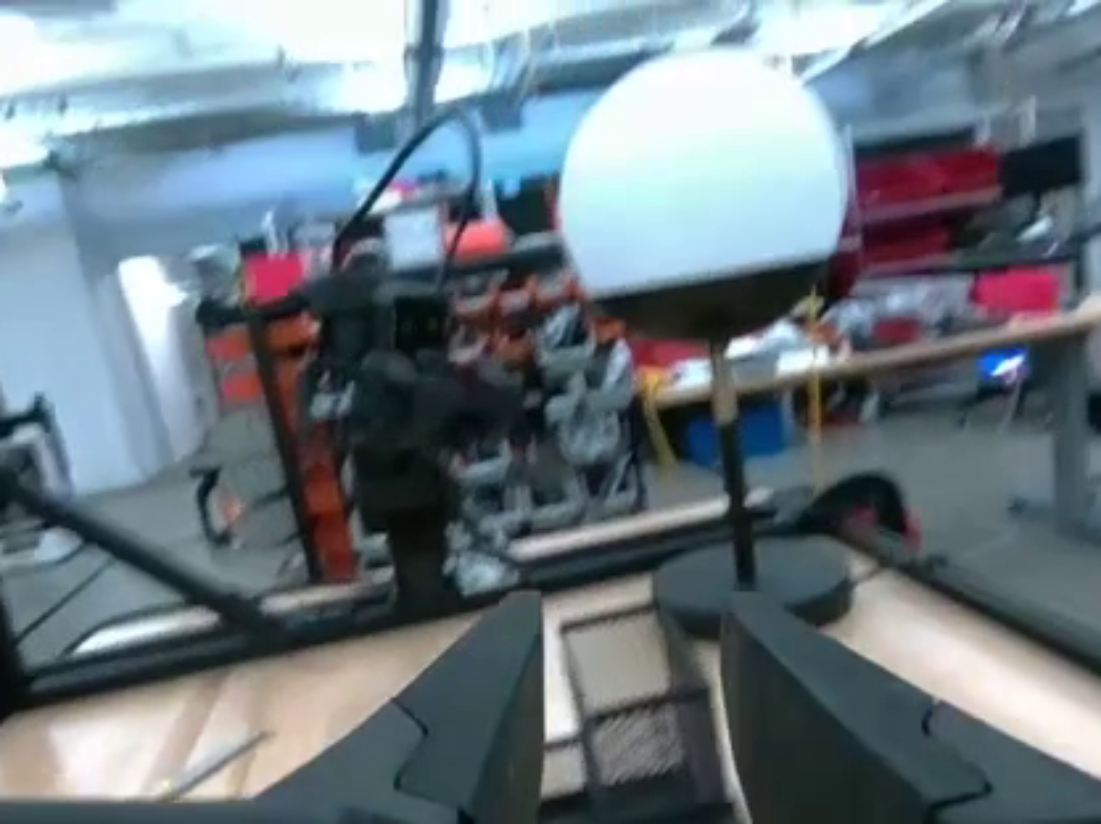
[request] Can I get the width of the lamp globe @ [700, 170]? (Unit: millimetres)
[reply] Approximately 195 millimetres.
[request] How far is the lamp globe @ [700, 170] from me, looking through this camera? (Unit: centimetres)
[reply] 53.3 centimetres or so.
